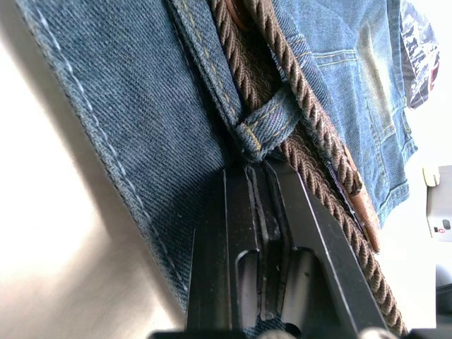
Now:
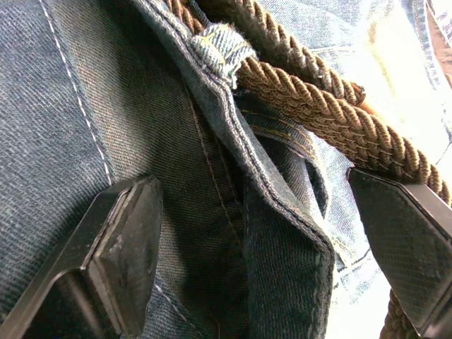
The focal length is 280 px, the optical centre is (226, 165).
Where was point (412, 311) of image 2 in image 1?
on the gripper
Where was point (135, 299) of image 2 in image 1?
on the gripper
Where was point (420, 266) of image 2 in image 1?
on the gripper
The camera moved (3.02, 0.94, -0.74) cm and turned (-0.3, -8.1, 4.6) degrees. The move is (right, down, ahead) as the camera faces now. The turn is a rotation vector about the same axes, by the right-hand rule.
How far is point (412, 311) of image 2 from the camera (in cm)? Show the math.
In image 1: it moves with the camera, so can't triangulate
Depth ~ 6.8 cm
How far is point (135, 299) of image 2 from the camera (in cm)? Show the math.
In image 1: it moves with the camera, so can't triangulate
Depth ~ 6.7 cm
